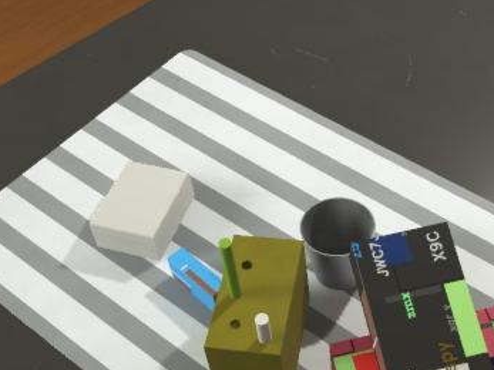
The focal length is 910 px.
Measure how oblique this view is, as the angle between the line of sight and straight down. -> 43 deg
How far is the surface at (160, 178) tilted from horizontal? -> 0 deg
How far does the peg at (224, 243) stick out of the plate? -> 5.5 cm
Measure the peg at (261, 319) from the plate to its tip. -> 2.2 cm
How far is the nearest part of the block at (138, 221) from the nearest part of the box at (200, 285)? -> 1.9 cm
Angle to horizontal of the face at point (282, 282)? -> 0 deg
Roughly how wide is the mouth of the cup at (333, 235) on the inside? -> 5.3 cm
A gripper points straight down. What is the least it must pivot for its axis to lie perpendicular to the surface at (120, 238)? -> 89 deg
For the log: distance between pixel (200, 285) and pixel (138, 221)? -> 8.0 cm
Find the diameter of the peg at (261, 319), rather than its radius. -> 0.9 cm
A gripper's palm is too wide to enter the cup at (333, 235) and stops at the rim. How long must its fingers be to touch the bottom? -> 4.9 cm
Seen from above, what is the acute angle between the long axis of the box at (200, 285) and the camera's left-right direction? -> 47 deg
